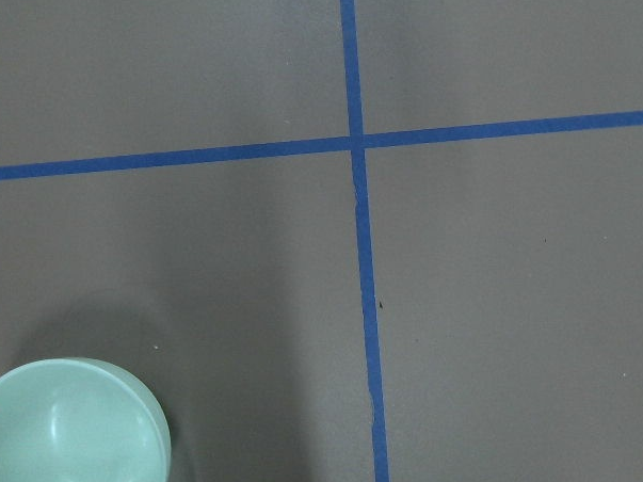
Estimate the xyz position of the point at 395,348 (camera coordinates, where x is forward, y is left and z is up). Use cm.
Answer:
(35.9, -5.4, -7.8)

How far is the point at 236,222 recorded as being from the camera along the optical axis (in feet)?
1.185

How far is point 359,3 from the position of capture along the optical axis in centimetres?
35.3

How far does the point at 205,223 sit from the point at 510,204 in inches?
8.75

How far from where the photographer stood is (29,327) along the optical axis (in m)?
0.369

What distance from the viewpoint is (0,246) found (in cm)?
36.8

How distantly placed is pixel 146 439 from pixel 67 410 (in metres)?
0.061

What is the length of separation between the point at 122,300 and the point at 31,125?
14.6 cm

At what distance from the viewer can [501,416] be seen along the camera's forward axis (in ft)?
1.174

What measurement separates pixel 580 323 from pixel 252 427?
0.251 m

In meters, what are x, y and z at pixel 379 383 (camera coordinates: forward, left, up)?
(0.361, -0.042, -0.104)

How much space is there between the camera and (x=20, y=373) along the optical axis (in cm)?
31.6

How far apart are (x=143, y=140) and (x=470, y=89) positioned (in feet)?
0.792

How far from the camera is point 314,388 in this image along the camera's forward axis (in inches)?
14.27

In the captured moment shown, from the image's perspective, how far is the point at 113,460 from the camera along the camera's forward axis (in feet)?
1.177

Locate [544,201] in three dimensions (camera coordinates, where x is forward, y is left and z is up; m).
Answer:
(0.352, -0.160, 0.029)

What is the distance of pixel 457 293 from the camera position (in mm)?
357

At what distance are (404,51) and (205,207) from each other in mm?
184
